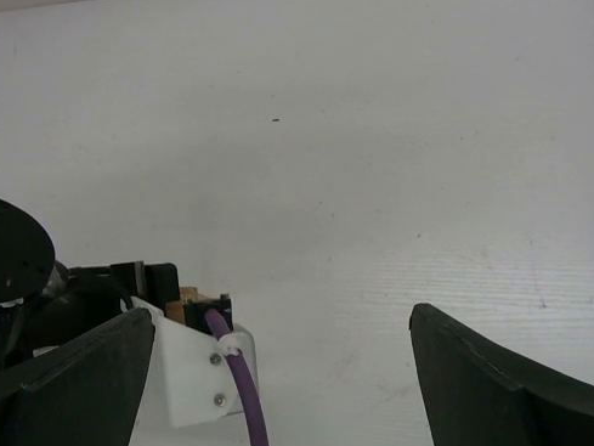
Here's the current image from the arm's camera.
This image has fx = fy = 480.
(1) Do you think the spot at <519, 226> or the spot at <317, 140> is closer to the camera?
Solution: The spot at <519, 226>
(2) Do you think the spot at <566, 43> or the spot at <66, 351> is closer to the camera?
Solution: The spot at <66, 351>
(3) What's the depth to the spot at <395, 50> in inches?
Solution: 20.4 inches
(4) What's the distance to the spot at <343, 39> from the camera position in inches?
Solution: 21.1 inches
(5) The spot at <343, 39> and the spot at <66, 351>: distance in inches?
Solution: 19.6 inches
